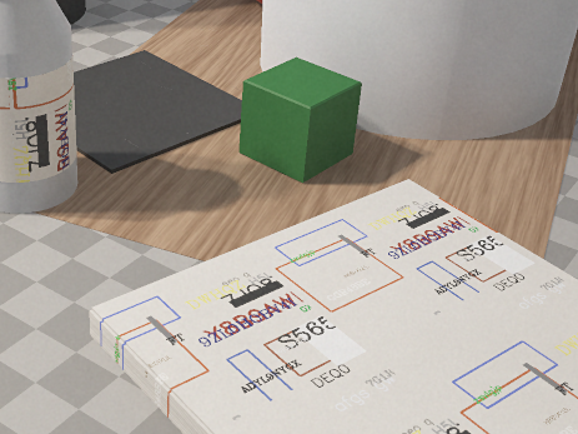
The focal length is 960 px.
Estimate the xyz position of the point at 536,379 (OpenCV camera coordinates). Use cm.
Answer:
(8.0, 5.2, 32.0)

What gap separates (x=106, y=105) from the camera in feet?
1.57

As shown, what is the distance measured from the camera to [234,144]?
459 mm

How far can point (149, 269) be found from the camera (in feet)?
1.22

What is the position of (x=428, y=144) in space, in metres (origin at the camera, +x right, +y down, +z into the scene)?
(0.068, -0.035, 0.474)

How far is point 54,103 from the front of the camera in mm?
378

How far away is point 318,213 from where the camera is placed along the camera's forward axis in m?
0.41

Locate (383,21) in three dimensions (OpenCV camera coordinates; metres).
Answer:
(0.044, -0.090, 0.448)

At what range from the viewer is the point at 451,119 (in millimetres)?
473

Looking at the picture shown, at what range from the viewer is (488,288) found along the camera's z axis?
1.179 feet

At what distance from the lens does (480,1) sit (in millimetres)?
439

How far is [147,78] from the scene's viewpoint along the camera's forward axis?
0.51 m
